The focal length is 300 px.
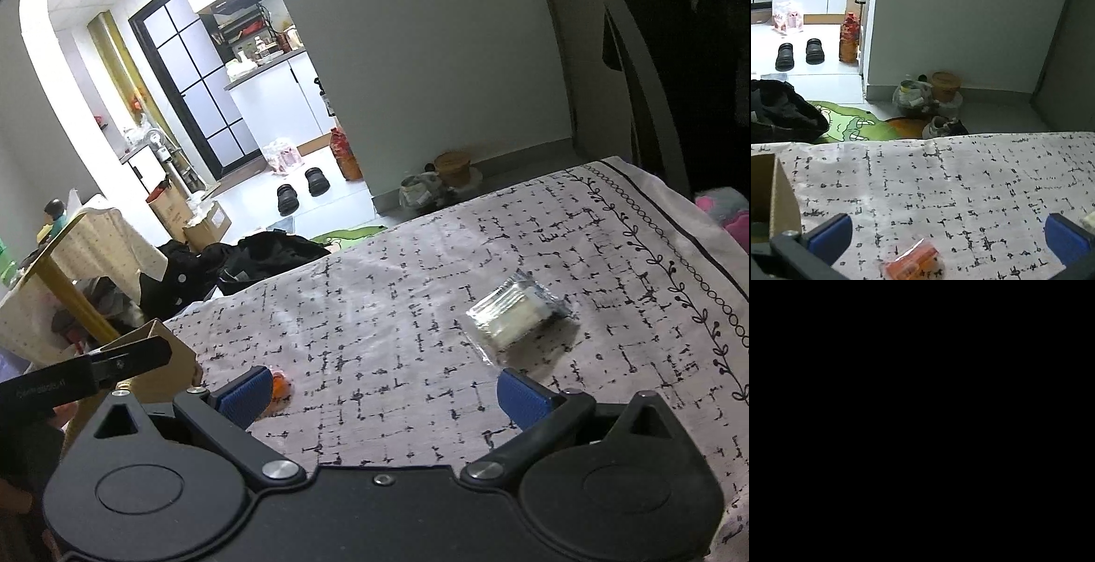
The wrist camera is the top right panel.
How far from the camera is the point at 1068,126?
1309 mm

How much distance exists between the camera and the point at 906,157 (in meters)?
0.407

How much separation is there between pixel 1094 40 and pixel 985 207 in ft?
3.772

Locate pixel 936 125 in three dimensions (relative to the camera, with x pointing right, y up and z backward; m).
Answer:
(0.051, 0.057, -1.137)

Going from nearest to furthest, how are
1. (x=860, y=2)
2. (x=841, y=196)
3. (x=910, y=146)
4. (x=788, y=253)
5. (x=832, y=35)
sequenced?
(x=788, y=253)
(x=841, y=196)
(x=910, y=146)
(x=860, y=2)
(x=832, y=35)

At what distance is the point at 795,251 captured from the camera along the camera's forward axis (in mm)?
81

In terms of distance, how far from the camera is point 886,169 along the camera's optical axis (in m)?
0.386

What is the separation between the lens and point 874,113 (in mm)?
1304

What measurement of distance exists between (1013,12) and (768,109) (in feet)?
3.719

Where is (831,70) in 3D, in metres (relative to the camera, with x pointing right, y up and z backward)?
(-0.521, 0.391, -1.578)

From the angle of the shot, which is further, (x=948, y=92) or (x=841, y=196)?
(x=948, y=92)

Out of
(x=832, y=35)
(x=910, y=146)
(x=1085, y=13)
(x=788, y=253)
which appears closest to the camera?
(x=788, y=253)

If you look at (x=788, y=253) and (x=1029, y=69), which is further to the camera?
(x=1029, y=69)

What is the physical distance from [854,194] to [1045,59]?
4.663 ft

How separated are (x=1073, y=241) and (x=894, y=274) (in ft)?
0.667

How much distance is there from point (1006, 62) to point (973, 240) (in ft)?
4.200

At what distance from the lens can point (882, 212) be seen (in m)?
0.335

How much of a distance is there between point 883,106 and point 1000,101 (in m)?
0.614

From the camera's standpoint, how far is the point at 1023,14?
127.6cm

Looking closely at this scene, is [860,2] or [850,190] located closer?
[850,190]

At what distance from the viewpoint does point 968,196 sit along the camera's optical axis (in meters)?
0.368

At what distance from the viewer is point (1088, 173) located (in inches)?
16.53

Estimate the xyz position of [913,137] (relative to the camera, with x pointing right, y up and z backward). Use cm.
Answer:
(-3.9, 1.2, -120.6)
